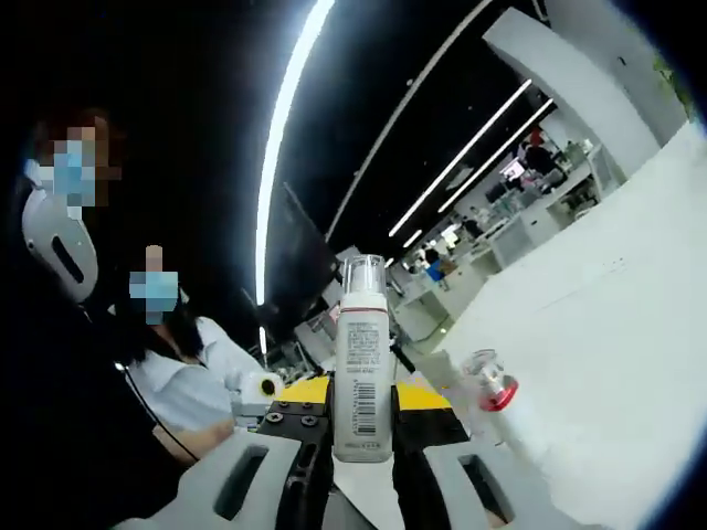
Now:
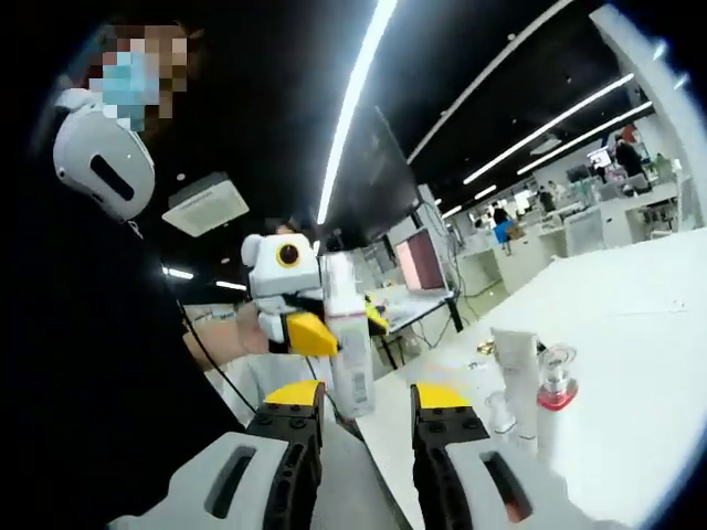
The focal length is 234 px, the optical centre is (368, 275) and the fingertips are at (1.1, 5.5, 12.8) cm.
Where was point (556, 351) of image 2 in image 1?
[478, 357]
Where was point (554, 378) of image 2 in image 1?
[483, 381]
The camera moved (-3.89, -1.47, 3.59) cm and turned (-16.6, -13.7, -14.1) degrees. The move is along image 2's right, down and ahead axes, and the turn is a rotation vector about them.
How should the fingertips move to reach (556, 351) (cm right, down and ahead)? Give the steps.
In image 1: (478, 357)
Lens distortion: too large to triangulate
Depth by eye: about 15.8 cm
Right of the camera: about 17.7 cm
Down from the camera: about 7.2 cm
Offset = (right, down, depth) - fingertips = (17.7, 7.2, 15.8) - (1.1, 5.5, 12.8) = (16.6, 1.7, 3.0) cm
Would closing now pinch that exact spot? no
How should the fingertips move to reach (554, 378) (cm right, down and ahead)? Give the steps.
In image 1: (483, 381)
Lens distortion: too large to triangulate
Depth by eye: about 14.5 cm
Right of the camera: about 16.8 cm
Down from the camera: about 9.3 cm
Offset = (right, down, depth) - fingertips = (16.8, 9.3, 14.5) - (1.1, 5.5, 12.8) = (15.7, 3.8, 1.7) cm
Would closing now pinch that exact spot? no
